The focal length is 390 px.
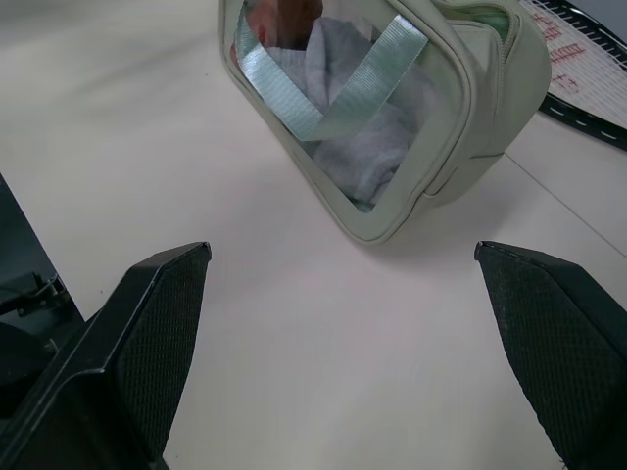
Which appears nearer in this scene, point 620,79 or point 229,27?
point 229,27

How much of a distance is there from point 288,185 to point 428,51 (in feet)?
0.508

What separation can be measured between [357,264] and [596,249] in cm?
22.7

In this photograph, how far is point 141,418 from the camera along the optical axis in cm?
6.2

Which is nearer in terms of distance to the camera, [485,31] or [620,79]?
[485,31]

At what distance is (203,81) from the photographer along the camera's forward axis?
37.3 centimetres

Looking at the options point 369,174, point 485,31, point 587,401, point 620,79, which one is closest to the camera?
point 587,401

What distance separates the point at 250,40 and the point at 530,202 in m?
0.285

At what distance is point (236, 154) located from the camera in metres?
0.330

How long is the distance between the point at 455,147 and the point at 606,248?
0.790 feet

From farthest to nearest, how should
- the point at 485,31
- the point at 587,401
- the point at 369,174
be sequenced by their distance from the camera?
1. the point at 369,174
2. the point at 485,31
3. the point at 587,401

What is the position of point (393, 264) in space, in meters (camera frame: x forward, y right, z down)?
(0.292, 0.064, 0.023)

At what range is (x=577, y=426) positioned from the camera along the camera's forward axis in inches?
2.54

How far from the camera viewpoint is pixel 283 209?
1.007ft

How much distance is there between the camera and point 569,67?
497mm

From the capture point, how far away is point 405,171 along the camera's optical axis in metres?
0.230

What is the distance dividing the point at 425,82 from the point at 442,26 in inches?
1.39

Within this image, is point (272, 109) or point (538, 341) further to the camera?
point (272, 109)

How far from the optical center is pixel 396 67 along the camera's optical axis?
0.208 meters

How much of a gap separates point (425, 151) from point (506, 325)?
0.478 ft

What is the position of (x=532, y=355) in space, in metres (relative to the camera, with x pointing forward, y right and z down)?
(0.077, 0.045, 0.024)

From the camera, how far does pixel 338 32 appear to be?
0.304 meters

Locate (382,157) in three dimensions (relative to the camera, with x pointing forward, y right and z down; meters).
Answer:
(0.268, 0.051, -0.054)
